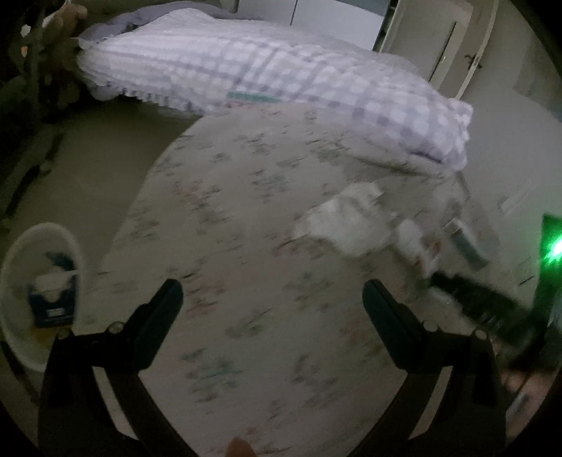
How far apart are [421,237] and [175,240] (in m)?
0.246

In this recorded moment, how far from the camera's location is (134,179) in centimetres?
59.1

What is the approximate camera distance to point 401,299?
0.608 ft

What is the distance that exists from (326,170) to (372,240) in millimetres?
130

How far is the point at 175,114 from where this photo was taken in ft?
2.657

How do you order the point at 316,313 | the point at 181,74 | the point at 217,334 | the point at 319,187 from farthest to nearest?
the point at 181,74 → the point at 319,187 → the point at 316,313 → the point at 217,334

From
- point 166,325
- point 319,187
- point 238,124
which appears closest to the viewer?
point 166,325

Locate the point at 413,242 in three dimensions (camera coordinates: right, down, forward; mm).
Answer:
(146, 21, 189)

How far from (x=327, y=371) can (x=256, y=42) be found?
53.3cm

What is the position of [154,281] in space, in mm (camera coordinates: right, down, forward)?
(-99, 50, 158)

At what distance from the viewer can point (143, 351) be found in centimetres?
6.1

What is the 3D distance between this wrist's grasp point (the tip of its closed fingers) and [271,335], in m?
0.057

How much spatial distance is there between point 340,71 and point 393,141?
16.0 cm

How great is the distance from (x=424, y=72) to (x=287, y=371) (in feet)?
13.763

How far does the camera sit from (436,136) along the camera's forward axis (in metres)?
0.230

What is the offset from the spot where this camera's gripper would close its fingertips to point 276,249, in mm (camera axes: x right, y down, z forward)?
(4, -10, 64)

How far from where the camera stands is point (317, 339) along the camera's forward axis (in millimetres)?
154

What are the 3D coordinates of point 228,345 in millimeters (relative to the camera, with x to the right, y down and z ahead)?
(-33, 92, 140)

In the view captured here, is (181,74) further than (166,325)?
Yes

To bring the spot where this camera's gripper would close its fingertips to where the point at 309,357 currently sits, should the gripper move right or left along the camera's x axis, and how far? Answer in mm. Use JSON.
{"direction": "right", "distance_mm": 29}

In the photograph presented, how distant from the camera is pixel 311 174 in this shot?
261mm

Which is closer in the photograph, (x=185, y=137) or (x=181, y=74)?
(x=185, y=137)

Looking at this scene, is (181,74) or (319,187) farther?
(181,74)

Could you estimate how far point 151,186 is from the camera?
215 millimetres

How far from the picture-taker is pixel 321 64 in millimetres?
306

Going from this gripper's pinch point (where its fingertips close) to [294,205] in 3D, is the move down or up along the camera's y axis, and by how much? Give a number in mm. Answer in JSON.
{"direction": "up", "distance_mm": 51}

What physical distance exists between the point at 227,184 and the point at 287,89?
218 mm
